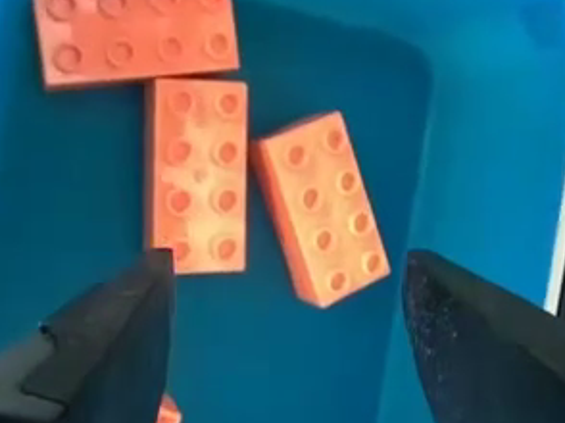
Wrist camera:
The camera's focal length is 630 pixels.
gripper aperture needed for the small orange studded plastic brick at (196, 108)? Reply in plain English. Something like 3.2 cm.
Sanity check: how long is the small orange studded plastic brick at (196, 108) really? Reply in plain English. It's 6.3 cm long.
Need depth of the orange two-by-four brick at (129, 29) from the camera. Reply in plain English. The depth is 19.8 cm.
